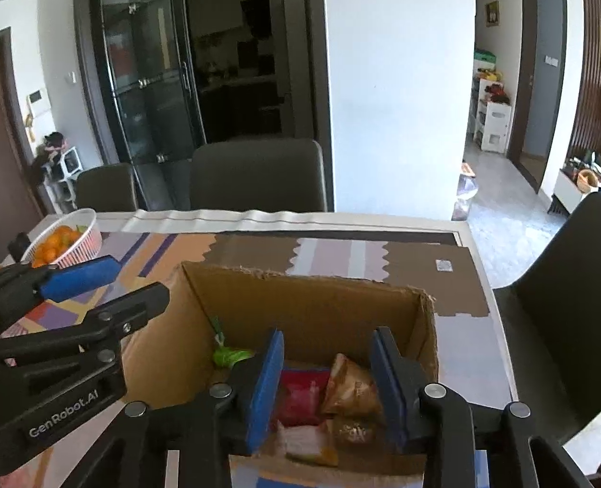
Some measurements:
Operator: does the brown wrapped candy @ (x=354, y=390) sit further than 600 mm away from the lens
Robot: No.
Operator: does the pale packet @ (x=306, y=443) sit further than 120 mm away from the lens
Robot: Yes.
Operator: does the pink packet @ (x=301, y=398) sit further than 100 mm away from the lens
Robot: Yes.
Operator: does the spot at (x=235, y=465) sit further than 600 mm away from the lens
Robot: No.
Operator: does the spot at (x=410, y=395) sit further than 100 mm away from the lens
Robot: No.
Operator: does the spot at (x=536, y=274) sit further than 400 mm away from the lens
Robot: Yes.
